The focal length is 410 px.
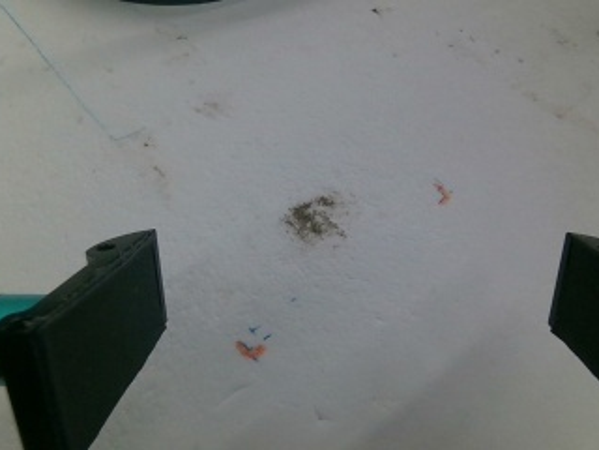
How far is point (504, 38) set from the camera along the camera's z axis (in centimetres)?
23.6

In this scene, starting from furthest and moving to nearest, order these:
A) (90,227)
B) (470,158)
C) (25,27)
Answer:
(25,27) → (470,158) → (90,227)

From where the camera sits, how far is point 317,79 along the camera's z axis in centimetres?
20.1

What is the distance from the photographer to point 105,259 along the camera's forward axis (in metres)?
0.079

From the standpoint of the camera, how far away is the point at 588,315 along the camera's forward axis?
8.2cm

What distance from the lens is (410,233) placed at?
0.509ft

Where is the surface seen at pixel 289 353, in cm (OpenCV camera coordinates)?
(-0.3, 4.0, 12.8)

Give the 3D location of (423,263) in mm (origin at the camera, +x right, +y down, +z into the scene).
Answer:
(46, 14, 148)

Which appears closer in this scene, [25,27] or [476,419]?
[476,419]

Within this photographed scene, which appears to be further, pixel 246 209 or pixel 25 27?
pixel 25 27

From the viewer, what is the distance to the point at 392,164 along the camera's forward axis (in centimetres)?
17.4

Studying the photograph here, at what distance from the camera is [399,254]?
15.0 cm

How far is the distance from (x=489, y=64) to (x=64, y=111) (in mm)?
214

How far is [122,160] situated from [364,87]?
0.383ft

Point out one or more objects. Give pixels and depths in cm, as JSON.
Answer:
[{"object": "white mat", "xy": [369, 113], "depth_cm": 19.1}]

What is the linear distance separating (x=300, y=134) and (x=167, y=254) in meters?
0.077

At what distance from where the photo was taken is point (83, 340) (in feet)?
0.218

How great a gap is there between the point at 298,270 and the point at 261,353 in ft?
0.102
